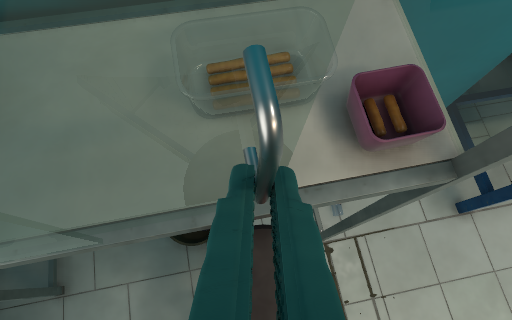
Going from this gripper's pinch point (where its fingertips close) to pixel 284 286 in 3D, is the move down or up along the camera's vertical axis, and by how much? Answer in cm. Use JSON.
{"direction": "down", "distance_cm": 2.4}

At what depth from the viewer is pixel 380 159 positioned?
37.9 centimetres

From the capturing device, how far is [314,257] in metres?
0.10

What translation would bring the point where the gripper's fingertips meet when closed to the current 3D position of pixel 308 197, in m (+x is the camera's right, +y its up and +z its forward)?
(0.055, -0.031, 0.194)

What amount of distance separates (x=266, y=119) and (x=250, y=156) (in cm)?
9.1

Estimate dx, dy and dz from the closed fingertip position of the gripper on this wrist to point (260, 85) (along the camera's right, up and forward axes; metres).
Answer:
(-0.002, 0.033, -0.066)

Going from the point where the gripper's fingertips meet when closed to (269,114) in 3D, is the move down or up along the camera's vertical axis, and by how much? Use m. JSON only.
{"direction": "up", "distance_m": 0.024}

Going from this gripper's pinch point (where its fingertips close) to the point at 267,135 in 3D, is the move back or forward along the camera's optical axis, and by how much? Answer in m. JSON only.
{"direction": "back", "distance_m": 0.067}

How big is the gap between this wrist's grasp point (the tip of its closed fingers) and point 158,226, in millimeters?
216

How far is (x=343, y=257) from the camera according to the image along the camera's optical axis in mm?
1097

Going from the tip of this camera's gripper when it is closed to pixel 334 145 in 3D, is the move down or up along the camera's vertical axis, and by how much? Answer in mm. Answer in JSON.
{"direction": "up", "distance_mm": 27}

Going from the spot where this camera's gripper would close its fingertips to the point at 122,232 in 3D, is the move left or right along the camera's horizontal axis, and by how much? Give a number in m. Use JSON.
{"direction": "left", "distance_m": 0.143}

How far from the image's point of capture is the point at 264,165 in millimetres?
114

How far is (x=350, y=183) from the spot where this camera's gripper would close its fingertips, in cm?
22.7

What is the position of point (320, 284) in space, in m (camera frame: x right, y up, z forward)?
(0.017, -0.034, 0.088)

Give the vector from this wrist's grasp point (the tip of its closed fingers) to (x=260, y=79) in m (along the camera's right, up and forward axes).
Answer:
(-0.002, 0.036, -0.066)

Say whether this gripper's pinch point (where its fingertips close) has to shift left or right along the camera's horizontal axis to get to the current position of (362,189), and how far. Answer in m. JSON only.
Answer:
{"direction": "right", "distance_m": 0.117}

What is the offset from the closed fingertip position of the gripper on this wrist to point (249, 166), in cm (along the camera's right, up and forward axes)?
(-0.6, 0.7, -0.6)

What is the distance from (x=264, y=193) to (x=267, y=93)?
6.2 cm
